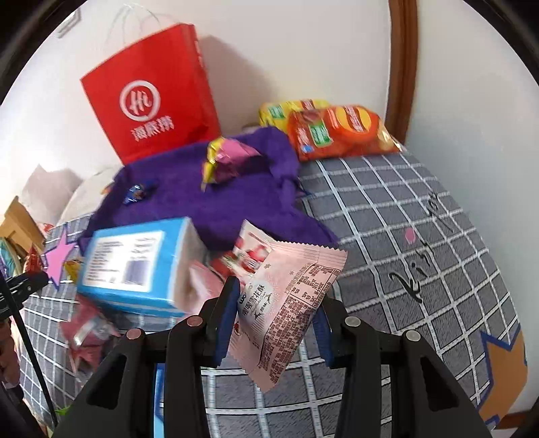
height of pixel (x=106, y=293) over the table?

Approximately 2.0 in.

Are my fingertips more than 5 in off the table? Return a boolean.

False.

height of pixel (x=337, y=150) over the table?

Approximately 0.7 in.

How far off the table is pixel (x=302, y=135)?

Approximately 1.5 in.

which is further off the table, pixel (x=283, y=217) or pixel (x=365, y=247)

Pixel (x=283, y=217).

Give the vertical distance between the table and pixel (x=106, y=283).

Approximately 2.1 in.

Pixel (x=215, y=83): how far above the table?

Approximately 4.6 in.

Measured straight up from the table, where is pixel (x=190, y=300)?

Approximately 1.2 in.

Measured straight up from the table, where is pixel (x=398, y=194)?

Approximately 0.0 in.

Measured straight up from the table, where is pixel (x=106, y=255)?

Approximately 2.2 in.

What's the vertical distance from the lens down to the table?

Approximately 7.3 in.

